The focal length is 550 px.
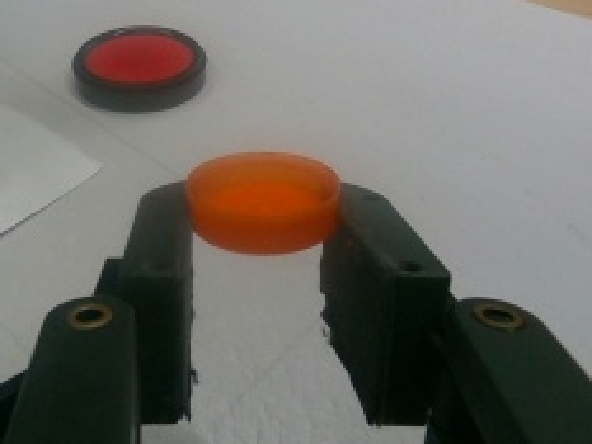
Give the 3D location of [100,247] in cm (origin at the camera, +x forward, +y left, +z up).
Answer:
(19.3, 7.1, -0.9)

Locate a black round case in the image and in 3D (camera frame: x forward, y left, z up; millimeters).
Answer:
[138, 67], at (266, 79, 78)

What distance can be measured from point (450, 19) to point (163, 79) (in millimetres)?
202

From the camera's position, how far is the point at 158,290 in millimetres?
72

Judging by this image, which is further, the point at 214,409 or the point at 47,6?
the point at 47,6

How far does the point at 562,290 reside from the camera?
0.206m

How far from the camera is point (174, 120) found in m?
0.255

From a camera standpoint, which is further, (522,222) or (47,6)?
(47,6)

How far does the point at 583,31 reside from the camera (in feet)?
1.195

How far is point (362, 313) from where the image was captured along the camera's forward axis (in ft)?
0.276

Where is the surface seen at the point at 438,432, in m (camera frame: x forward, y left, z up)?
(0.077, -0.018, -0.028)

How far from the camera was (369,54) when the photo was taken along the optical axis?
32.0cm

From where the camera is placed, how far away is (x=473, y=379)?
66 mm

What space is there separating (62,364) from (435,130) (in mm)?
238

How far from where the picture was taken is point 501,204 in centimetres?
23.7

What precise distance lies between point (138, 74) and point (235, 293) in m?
0.133

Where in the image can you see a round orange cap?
(262, 201)

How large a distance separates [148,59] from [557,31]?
0.830 ft

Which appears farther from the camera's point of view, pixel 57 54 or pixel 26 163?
pixel 57 54
